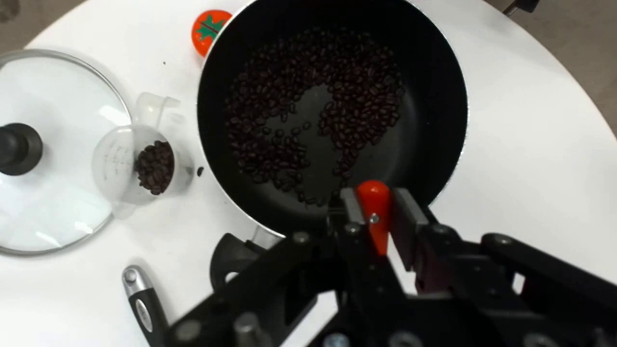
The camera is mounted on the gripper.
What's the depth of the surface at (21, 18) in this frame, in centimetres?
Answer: roughly 120cm
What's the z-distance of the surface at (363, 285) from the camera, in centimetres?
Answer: roughly 9cm
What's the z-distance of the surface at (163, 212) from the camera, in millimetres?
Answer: roughly 430mm
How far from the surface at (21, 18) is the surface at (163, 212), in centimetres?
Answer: roughly 125cm
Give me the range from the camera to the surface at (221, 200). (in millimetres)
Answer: roughly 431mm
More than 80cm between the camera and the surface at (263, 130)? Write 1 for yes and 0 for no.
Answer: 0
